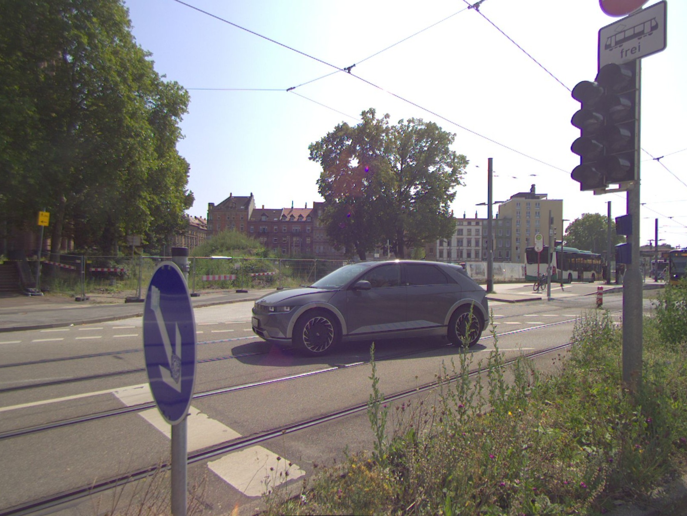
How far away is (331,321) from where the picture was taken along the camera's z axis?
6.92 m

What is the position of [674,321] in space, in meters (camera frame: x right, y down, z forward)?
(4.94, 0.91, 6.48)

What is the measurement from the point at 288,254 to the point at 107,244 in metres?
18.4

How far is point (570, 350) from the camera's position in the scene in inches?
222

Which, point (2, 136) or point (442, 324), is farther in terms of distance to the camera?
point (2, 136)

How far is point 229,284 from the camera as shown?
29.5 m

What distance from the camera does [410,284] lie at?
775 centimetres

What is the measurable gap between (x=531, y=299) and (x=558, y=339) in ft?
33.4

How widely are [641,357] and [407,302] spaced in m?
3.40

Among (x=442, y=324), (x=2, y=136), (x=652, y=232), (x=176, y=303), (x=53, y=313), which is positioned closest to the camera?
(x=442, y=324)

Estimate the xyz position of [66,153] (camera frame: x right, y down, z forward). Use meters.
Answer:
(-18.22, -6.63, 27.27)

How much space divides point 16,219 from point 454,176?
159 ft

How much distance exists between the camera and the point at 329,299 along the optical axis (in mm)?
7033

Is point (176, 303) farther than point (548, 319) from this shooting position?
Yes

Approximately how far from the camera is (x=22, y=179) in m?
21.9

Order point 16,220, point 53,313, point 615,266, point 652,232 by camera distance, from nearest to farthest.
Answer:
point 53,313, point 16,220, point 615,266, point 652,232

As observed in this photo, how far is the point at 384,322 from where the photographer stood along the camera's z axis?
7.36 m

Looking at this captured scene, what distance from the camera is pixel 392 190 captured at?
56.2 meters

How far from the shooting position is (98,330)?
9.14 meters

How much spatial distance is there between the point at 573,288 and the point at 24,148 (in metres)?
32.2

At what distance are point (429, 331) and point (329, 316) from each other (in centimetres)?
208

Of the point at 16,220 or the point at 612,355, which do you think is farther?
the point at 16,220

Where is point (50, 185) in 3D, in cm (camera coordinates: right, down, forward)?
(-1714, -404, 2420)
